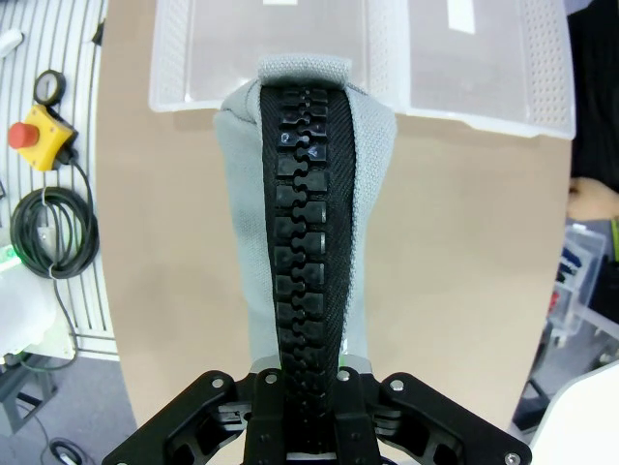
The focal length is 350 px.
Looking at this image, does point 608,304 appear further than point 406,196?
Yes

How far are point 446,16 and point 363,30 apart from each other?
0.11m

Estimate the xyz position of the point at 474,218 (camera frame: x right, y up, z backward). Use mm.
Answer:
(195, 25, -386)

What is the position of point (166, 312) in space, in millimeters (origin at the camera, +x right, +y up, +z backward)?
(-165, -84, -378)

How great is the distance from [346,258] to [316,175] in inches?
0.92

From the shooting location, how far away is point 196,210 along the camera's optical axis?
355 millimetres

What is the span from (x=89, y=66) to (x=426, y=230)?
0.53m

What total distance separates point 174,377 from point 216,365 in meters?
0.06

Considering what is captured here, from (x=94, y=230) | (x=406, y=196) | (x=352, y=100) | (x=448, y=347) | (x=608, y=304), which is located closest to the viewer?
(x=352, y=100)

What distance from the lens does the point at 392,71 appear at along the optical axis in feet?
0.93

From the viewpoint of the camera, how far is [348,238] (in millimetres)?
91

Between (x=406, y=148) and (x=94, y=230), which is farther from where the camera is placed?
(x=94, y=230)

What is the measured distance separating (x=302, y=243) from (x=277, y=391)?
1.81 inches

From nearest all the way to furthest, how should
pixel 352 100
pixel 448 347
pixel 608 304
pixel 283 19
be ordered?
pixel 352 100, pixel 283 19, pixel 448 347, pixel 608 304

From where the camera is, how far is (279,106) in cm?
8.7

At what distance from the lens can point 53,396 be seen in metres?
1.31

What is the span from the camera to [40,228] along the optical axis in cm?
44.7

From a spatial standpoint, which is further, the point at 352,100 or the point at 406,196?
the point at 406,196

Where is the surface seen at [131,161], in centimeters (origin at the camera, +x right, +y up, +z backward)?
(-19.1, 8.3, -33.6)

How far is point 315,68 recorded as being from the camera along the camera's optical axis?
91 millimetres

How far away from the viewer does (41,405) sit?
117.6 cm

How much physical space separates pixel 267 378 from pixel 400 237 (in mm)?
305

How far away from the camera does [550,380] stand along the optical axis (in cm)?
163.4
